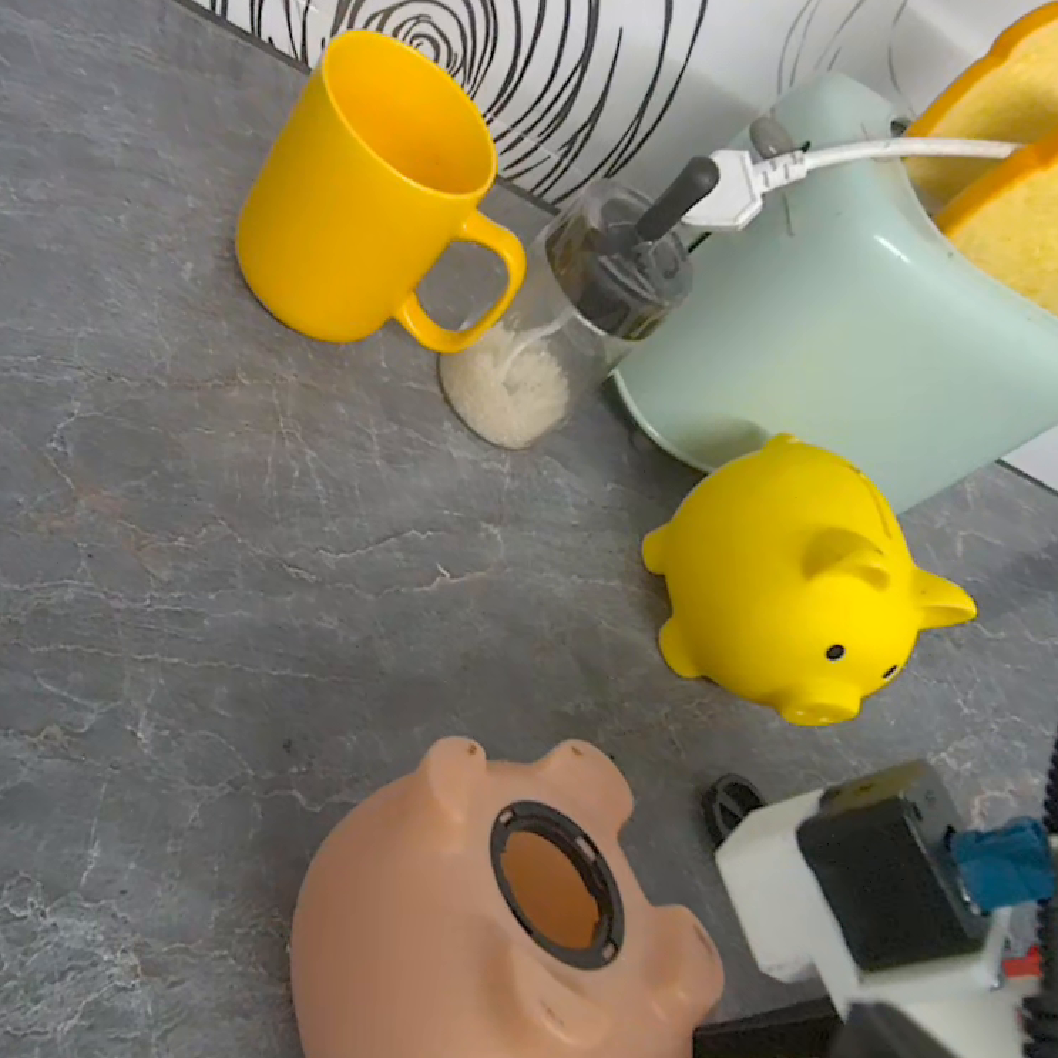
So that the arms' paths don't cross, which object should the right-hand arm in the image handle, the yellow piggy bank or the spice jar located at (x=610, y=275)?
the yellow piggy bank
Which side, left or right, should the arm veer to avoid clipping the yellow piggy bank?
left
